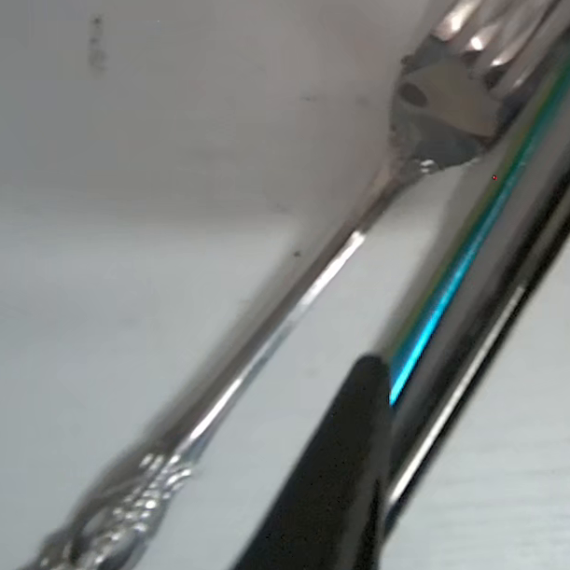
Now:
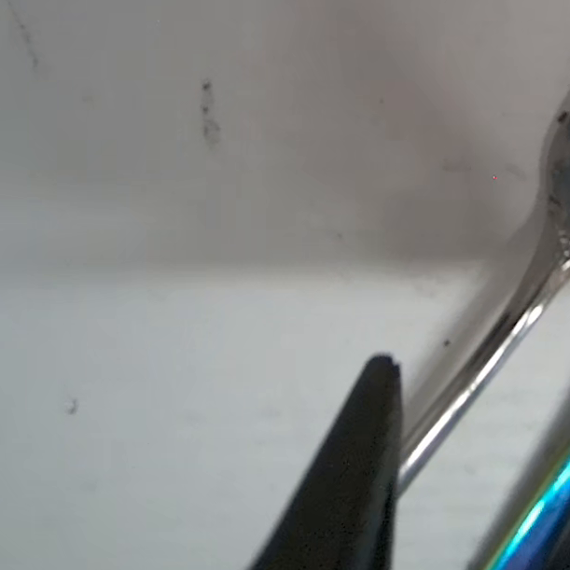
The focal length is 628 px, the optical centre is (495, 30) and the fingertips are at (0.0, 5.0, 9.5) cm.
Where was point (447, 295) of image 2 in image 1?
[299, 210]
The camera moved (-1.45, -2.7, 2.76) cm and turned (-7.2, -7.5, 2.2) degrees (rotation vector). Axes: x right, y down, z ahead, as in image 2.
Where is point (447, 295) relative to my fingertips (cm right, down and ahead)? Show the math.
Match in image 1: (299, 210)
Lens distortion: small
With the camera's turn undone = (299, 210) rotated by (7.2, 7.5, -2.2) degrees = (395, 128)
Parallax in y = 128 - 295 = -167 px
Pixels from centre = 128 - 30 = 98 px
Depth = (focal length · move down - pixels from centre · move ahead) / parallax = (628 · (-2.7) - 98 · 2.76) / (-167) = (-1695.6 - 270.48) / (-167) = -1966.08 / (-167) = 11.8 cm
Right of the camera ≈ -0.9 cm
Down from the camera ≈ 4.7 cm
Offset = (right, down, depth) - fingertips = (-0.9, 4.7, 11.8) - (0.0, 5.0, 9.5) = (-0.9, -0.3, 2.3) cm
Between the fingers? no
